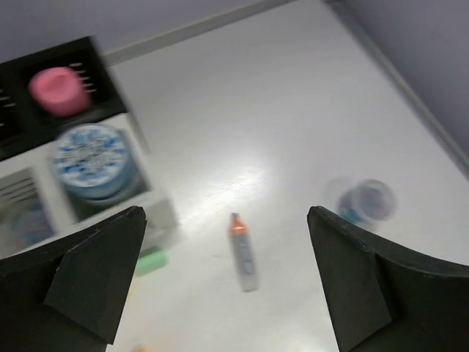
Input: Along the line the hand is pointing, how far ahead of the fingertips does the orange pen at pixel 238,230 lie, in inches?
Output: 4.4 inches.
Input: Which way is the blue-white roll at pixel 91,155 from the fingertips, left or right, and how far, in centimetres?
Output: Left: 11.7 centimetres.
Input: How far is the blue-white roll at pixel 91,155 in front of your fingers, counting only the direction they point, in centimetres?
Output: 8.8 centimetres.
